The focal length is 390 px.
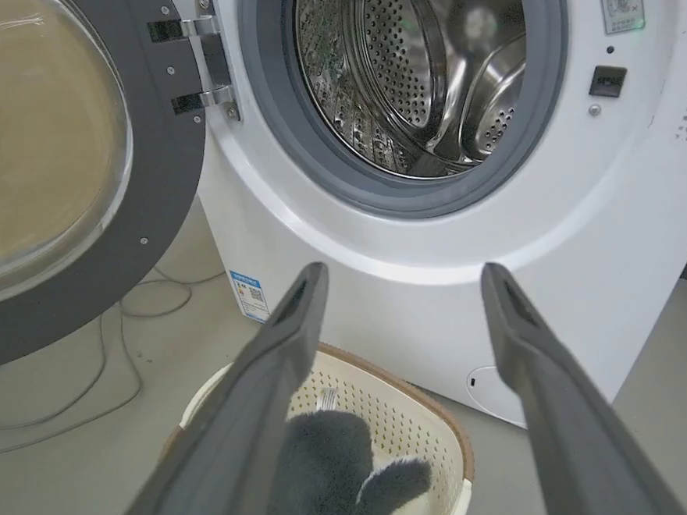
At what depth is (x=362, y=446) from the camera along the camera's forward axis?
1.456 ft

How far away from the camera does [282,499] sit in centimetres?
40.1

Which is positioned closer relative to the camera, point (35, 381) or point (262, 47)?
point (262, 47)

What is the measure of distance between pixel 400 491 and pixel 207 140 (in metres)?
0.488

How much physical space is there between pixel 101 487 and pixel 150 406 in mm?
128

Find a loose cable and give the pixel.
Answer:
(70, 406)

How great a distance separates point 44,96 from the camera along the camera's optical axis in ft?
1.275

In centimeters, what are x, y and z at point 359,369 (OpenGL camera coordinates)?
(2.1, -14.2, -49.0)

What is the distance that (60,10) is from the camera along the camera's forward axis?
1.202ft

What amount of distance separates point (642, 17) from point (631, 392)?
560 millimetres

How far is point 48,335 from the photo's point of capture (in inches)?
17.71

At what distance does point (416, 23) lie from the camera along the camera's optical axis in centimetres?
65.3

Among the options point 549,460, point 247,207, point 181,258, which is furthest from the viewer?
point 181,258

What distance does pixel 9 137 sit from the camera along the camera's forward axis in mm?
387

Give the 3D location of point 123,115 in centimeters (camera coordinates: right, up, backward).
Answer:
(-22.8, 15.0, -42.9)

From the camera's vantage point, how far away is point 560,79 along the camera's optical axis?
0.281m

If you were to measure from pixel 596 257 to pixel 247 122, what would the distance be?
1.397ft

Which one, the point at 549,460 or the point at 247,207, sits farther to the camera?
the point at 247,207
